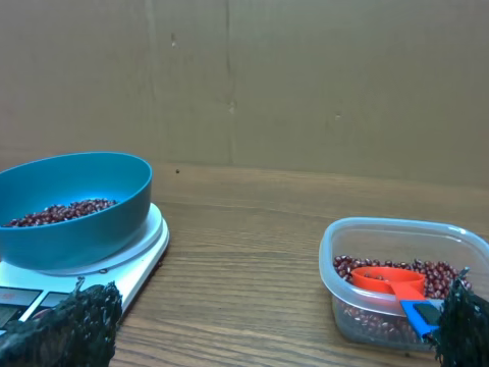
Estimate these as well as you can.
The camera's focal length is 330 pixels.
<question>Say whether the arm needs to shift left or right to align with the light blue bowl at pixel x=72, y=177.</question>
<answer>The answer is left.</answer>
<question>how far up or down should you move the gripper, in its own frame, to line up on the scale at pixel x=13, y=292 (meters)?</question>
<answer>Move 0.152 m down.</answer>
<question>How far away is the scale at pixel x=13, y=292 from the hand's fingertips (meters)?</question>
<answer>About 0.340 m straight-line.</answer>
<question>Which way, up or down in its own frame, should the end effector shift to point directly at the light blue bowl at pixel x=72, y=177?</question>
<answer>It's down in the gripper's frame.</answer>
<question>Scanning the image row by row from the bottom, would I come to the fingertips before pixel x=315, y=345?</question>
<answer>No.</answer>
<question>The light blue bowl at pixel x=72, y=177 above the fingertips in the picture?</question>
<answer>Yes.</answer>
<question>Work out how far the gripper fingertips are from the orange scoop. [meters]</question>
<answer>It's 0.204 m.</answer>
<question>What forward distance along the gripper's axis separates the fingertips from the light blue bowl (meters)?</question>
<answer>I'd say 0.296 m.</answer>
